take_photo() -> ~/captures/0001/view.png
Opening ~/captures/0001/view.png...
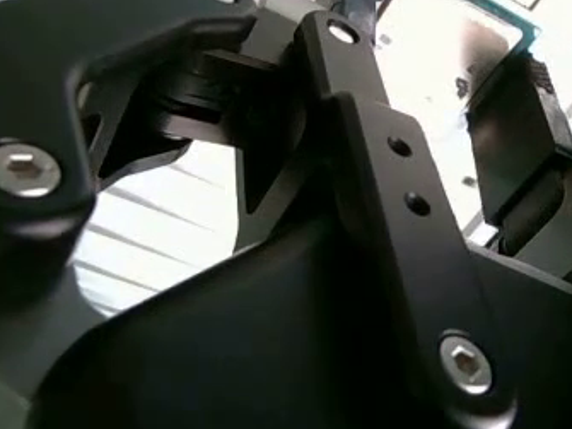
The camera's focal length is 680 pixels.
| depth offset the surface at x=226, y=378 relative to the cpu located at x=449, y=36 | -79 mm |
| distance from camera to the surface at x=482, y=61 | 148 mm |
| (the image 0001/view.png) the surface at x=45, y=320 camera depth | 72 mm |
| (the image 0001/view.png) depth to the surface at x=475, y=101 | 155 mm |
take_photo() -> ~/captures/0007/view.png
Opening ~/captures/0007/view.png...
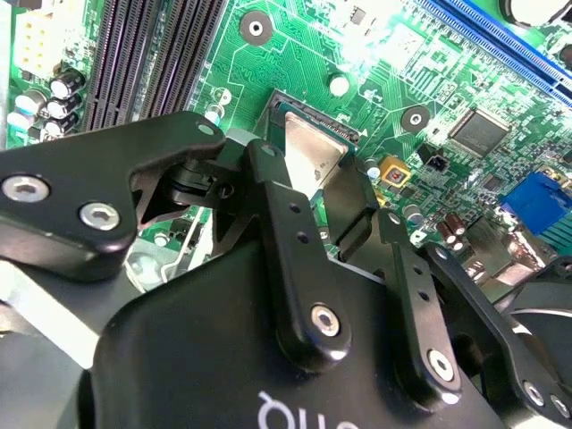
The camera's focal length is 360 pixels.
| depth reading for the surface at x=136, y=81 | 136 mm |
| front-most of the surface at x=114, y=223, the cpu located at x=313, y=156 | the surface at x=114, y=223 |
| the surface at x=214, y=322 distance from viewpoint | 64 mm |
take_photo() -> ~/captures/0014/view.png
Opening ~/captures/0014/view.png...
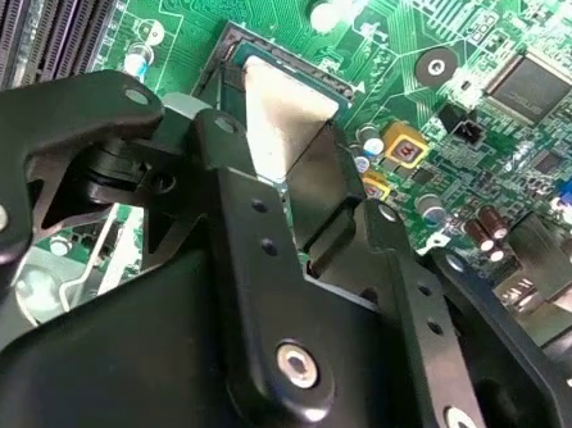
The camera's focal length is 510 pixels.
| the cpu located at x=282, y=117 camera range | 151 mm |
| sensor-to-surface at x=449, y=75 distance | 153 mm |
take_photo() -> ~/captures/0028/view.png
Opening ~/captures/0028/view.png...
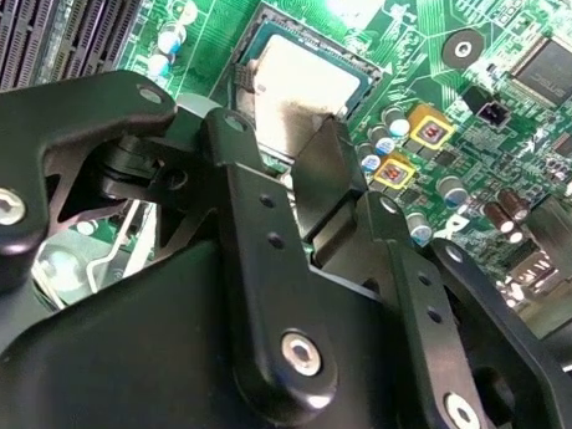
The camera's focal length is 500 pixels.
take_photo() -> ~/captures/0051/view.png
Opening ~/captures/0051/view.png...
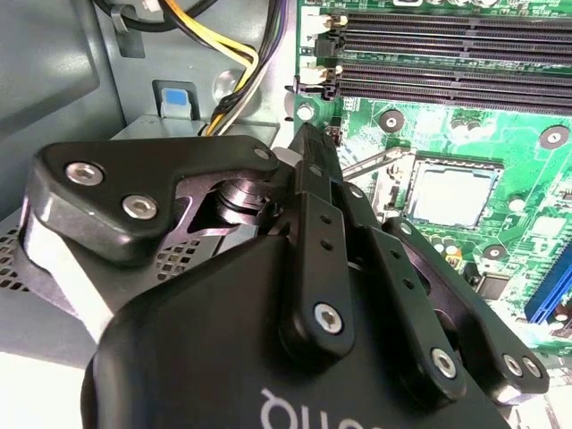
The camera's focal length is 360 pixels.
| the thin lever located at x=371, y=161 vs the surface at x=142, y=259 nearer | the surface at x=142, y=259 |
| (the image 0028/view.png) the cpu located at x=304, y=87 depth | 146 mm |
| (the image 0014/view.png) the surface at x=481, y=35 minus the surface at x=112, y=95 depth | 42 mm |
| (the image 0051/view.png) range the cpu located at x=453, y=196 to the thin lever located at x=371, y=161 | 48 mm |
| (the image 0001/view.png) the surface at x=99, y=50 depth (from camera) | 88 mm |
